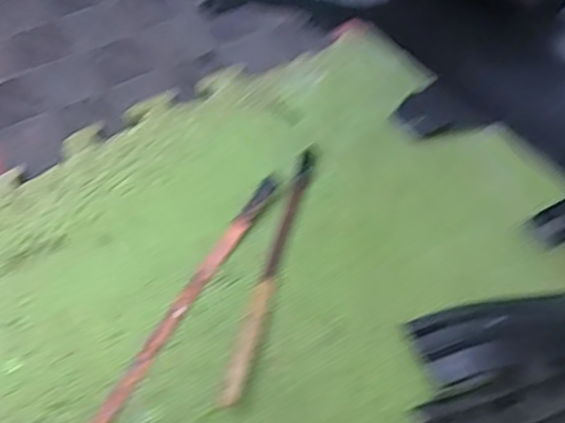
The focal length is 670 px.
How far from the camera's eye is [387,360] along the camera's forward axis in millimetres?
507

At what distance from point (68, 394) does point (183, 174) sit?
0.206m

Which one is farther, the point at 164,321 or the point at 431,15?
the point at 431,15

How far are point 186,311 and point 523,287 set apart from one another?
25.9 cm

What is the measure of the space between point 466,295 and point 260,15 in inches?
15.88

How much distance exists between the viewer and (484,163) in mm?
607

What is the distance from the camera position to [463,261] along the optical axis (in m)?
0.546

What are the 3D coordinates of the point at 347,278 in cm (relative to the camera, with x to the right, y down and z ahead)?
(5.0, 5.3, 53.6)

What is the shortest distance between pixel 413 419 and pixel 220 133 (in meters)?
0.287

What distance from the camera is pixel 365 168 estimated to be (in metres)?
0.604

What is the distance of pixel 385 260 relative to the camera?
21.47 inches

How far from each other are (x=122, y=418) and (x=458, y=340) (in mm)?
251

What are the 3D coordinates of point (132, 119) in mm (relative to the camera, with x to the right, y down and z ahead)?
(-140, -86, 612)

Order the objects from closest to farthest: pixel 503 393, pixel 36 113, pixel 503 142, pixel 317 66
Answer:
pixel 503 393
pixel 503 142
pixel 317 66
pixel 36 113

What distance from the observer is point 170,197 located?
565mm

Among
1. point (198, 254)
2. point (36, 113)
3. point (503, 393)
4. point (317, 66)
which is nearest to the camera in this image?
point (503, 393)

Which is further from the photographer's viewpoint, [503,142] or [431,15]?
[431,15]

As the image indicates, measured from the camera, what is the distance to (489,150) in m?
0.616

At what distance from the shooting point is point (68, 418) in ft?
1.600

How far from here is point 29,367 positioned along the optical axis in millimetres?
505

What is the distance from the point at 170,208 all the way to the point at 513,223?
0.279 m

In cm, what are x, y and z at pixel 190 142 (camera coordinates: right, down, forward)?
(-8.2, -6.2, 59.3)

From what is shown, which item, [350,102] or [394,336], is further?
[350,102]
